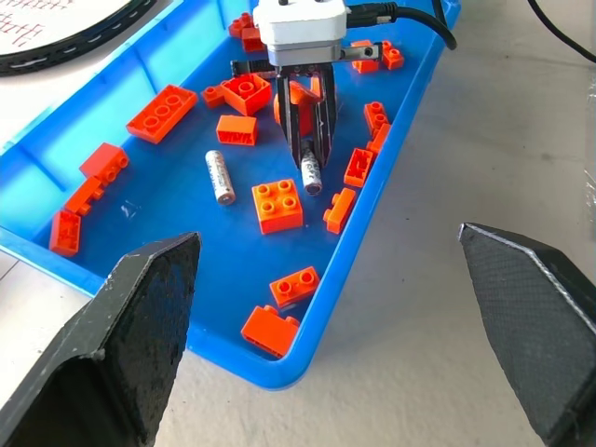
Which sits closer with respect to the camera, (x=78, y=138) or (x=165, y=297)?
(x=165, y=297)

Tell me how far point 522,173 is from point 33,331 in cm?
35.8

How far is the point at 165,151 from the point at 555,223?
0.299 metres

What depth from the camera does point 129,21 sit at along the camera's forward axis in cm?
39.3

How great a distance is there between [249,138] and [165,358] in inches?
9.56

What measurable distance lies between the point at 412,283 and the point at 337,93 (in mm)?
182

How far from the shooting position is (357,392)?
0.203 metres

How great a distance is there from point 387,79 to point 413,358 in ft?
0.794

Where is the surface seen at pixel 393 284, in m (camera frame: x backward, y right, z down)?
(-0.234, 0.060, 0.037)

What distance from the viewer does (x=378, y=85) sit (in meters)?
0.327

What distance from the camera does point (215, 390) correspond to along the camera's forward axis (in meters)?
0.207

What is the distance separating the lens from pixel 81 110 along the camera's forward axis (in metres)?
0.260

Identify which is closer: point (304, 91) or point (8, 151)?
point (8, 151)

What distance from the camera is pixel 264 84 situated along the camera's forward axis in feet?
1.013

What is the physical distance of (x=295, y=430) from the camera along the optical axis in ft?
0.639

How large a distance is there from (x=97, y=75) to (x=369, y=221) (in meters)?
0.221

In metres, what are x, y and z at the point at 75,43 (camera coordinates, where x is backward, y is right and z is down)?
(-0.361, -0.222, -0.184)

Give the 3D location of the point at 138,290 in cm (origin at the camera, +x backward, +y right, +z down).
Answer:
(-6.5, -2.9, 1.1)

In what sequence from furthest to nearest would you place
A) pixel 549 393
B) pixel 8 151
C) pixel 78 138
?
pixel 78 138 > pixel 8 151 > pixel 549 393

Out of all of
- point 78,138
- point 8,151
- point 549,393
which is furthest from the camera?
point 78,138

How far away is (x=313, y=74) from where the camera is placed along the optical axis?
10.22 inches

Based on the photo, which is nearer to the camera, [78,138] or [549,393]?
[549,393]

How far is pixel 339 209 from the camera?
248 millimetres
